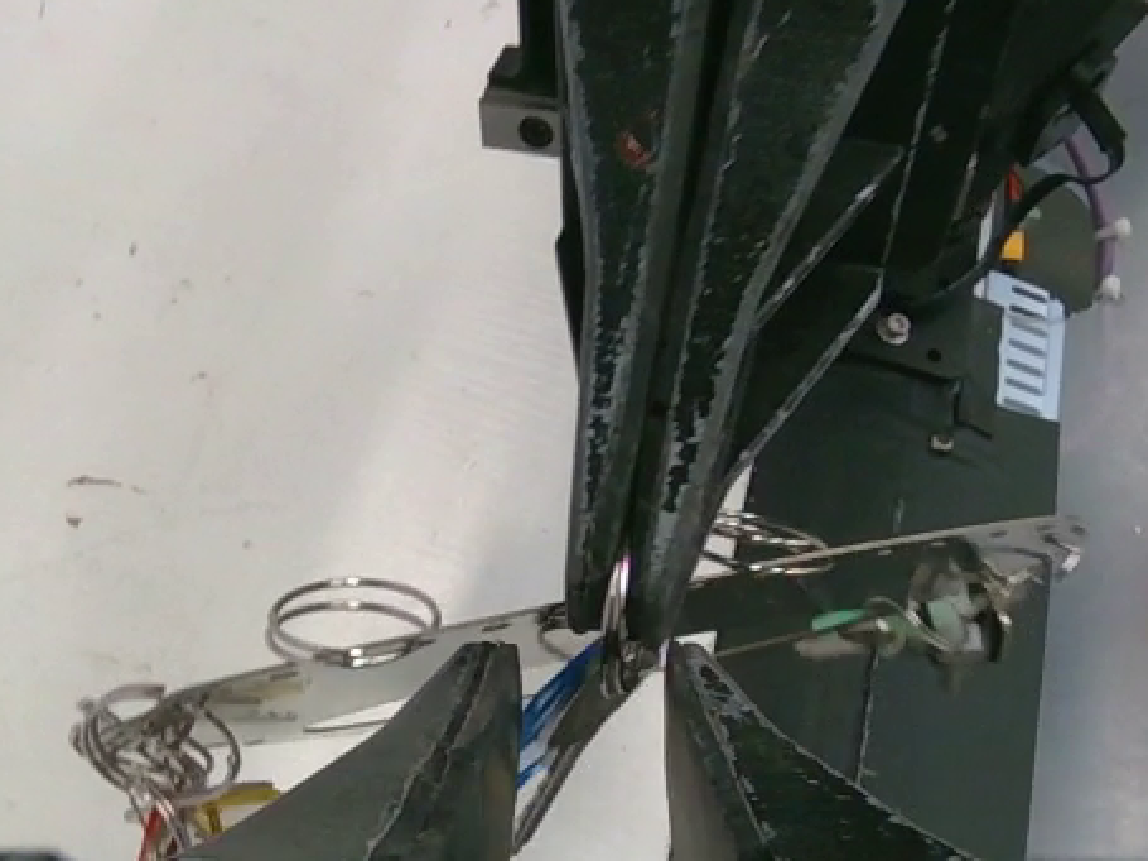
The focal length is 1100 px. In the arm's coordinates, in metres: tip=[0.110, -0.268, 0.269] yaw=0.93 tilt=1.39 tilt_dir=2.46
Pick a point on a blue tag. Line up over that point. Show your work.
Blue tag: at (556, 720)
Where the gripper would land: (588, 668)
Offset right in the image ≈ -0.004 m
Offset up in the image ≈ -0.008 m
Image right, in the arm's axes = (cos(yaw), sin(yaw)) = (cos(0.93), sin(0.93)) = (0.598, 0.802)
Image up, in the arm's axes = (-sin(yaw), cos(yaw)) = (-0.802, 0.598)
Move = offset right × image right + offset up × image up = -0.004 × (0.598, 0.802) + (-0.008) × (-0.802, 0.598) = (0.004, -0.008) m
Target = tip + move = (0.110, -0.268) + (0.004, -0.008) = (0.114, -0.276) m
Distance to move = √(0.004² + (-0.008)²) = 0.009 m
Already lined up (within 0.02 m)? 0.009 < 0.02, so yes
